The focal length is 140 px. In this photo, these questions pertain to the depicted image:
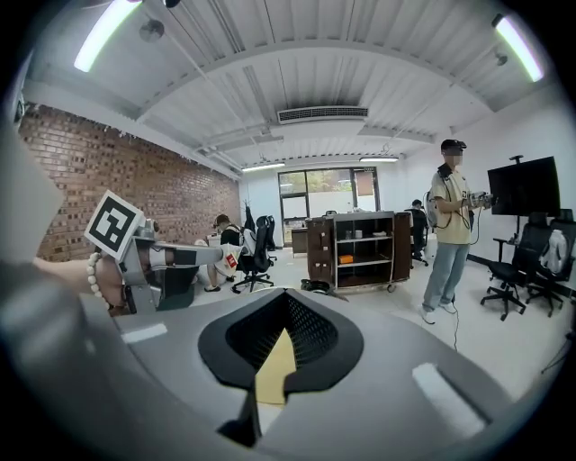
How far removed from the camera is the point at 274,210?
4.657m

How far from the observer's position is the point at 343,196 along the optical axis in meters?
4.486

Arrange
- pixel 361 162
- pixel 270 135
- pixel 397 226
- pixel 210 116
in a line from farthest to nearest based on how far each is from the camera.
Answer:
pixel 361 162 → pixel 270 135 → pixel 210 116 → pixel 397 226

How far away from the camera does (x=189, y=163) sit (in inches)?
90.94

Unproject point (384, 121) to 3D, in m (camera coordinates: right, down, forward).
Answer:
(1.988, -2.200, 2.000)

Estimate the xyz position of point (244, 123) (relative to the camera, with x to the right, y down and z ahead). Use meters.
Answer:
(-0.806, -1.935, 2.094)

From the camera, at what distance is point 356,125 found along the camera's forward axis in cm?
187.2

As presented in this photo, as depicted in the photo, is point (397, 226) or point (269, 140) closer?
point (397, 226)

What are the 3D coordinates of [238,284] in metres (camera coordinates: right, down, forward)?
(-0.827, 0.961, 2.129)

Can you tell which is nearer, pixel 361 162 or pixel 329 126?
pixel 329 126

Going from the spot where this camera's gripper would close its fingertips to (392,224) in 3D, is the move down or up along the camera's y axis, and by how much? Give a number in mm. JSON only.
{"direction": "up", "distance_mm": 95}

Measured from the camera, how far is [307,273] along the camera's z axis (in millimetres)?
2586

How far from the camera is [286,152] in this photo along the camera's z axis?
3694 millimetres

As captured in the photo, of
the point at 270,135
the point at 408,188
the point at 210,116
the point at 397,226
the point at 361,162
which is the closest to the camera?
the point at 397,226

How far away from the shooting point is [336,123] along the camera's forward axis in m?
1.876

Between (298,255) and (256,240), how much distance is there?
2036 mm

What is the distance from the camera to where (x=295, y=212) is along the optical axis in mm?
4705

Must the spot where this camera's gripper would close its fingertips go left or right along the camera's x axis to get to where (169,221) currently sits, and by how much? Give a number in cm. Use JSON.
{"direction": "left", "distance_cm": 200.8}

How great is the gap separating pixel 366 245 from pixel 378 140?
2.993 m

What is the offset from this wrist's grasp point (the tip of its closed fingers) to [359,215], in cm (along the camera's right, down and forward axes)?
(84.8, -20.0, 137.7)

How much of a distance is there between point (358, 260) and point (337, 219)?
63.8 centimetres

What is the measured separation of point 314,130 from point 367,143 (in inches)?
80.20

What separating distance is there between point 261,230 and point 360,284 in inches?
60.79

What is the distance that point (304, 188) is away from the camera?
461.3cm

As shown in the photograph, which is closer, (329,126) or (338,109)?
(338,109)

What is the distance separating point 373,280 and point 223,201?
3916mm

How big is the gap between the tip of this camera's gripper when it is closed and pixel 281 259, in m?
3.513
